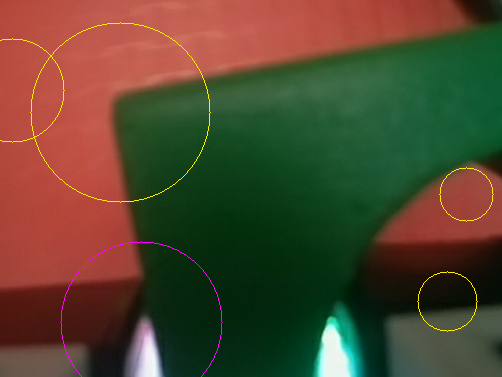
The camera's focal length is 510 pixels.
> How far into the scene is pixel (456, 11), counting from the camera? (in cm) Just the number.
12.9
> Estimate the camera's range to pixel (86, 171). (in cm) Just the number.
12.0
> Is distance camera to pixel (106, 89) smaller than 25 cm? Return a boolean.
true
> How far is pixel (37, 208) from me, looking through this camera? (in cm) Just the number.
12.0
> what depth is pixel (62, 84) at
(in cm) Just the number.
11.6
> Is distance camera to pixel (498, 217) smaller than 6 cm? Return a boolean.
false
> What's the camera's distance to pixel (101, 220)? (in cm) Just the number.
12.2
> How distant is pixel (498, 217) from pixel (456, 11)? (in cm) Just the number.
5.7
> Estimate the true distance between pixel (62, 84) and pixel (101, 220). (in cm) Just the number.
3.4
